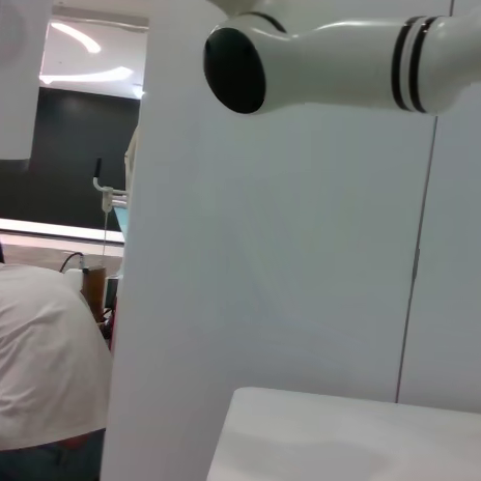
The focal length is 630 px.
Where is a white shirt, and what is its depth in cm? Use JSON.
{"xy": [40, 354], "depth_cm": 158.2}
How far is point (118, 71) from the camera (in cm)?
434.8
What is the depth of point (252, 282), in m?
0.803
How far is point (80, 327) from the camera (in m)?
1.675
